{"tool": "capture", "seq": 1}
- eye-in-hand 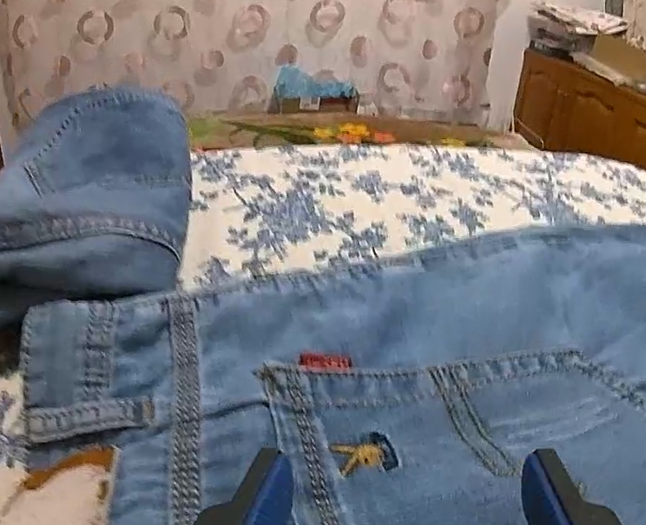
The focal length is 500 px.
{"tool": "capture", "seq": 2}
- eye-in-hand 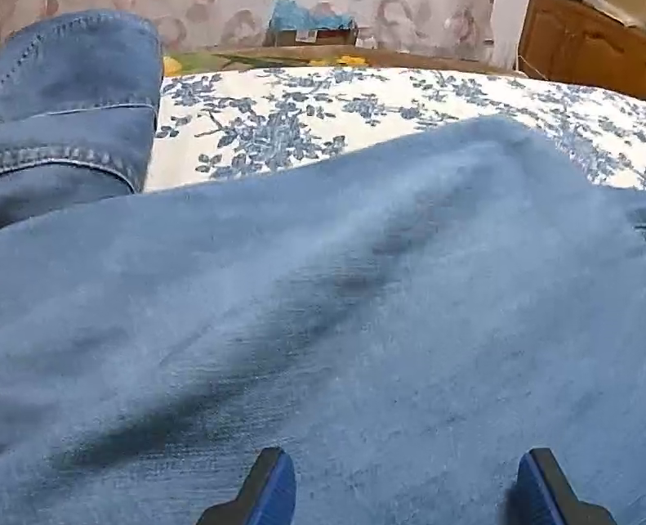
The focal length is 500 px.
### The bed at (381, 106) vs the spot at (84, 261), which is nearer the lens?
The spot at (84, 261).

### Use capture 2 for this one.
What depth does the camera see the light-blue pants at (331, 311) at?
15.5 cm.

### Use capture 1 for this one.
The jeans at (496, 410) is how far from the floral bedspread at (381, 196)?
24.2 cm.

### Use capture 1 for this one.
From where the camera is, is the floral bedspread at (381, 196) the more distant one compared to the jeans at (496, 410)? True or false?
True.

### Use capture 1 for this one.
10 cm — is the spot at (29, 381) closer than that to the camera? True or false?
False.

